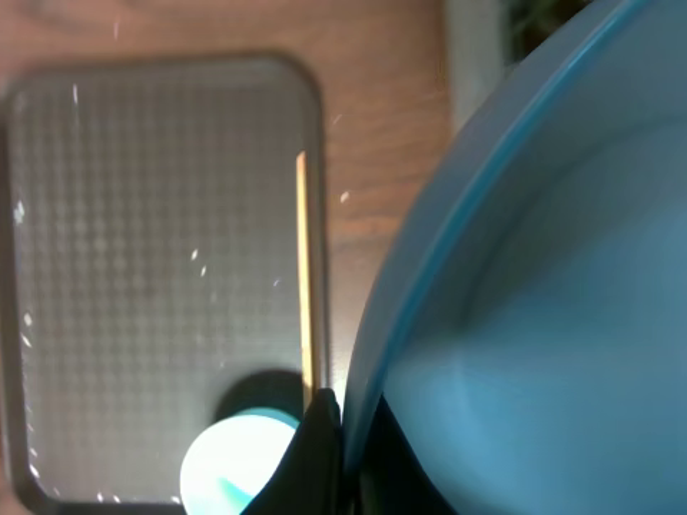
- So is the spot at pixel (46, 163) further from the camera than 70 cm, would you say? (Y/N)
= N
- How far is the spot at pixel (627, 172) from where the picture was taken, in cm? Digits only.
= 11.3
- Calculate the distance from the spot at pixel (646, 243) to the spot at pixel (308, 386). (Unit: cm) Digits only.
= 33.8
